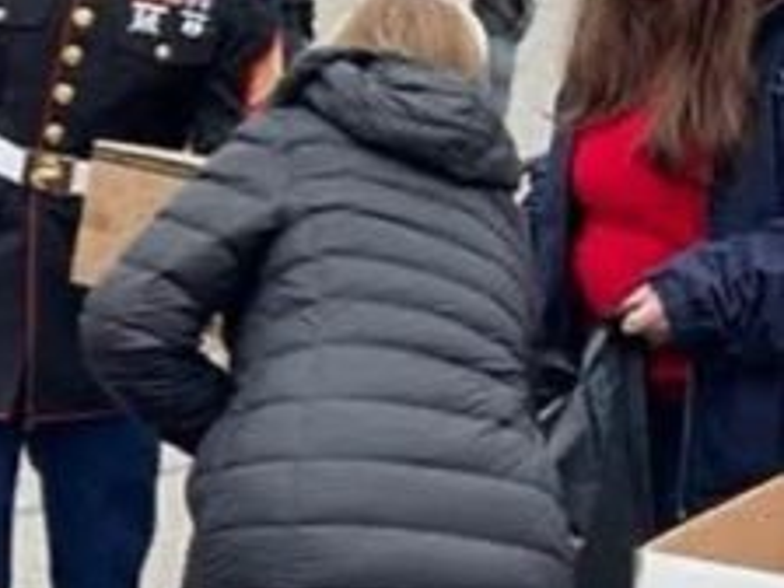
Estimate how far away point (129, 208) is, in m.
3.689
